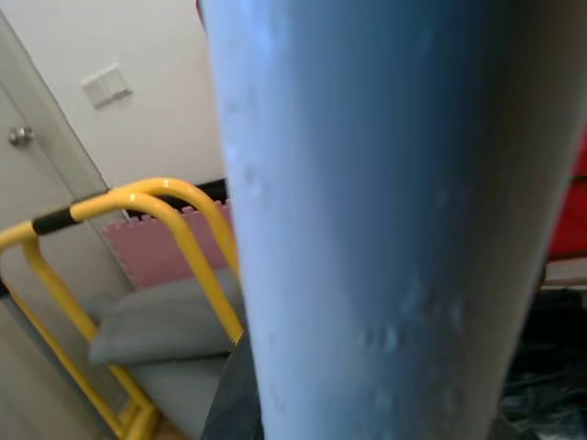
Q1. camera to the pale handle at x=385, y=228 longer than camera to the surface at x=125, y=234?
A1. Nope

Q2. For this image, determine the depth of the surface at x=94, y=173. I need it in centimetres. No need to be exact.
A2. About 109 centimetres

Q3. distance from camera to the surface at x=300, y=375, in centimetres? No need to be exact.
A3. About 8 centimetres

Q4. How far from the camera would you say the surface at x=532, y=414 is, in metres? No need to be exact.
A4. About 0.57 metres

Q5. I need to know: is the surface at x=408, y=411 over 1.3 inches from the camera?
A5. Yep

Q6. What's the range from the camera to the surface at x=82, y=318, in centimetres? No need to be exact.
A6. About 90 centimetres

